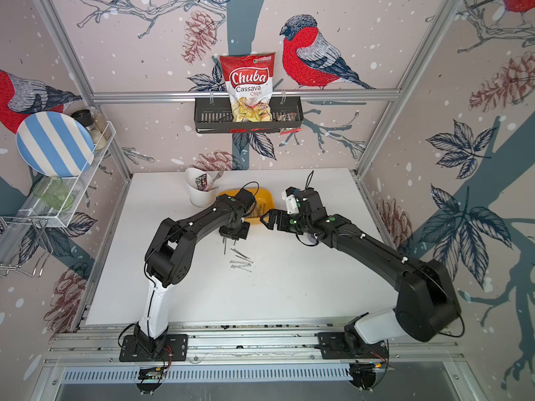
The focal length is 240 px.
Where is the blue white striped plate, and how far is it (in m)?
(58, 145), 0.745 m
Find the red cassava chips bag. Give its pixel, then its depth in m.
(249, 78), 0.816 m
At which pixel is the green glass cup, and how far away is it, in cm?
(51, 188), 70.3 cm
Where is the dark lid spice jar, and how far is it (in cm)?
(85, 116), 80.9 cm
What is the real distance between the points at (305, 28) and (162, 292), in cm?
91.0
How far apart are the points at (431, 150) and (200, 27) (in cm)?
87.8
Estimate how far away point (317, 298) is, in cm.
84.8
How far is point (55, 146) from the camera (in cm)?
73.4
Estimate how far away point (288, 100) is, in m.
0.942
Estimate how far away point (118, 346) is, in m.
0.740
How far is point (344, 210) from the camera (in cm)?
109.3
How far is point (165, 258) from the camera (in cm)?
54.6
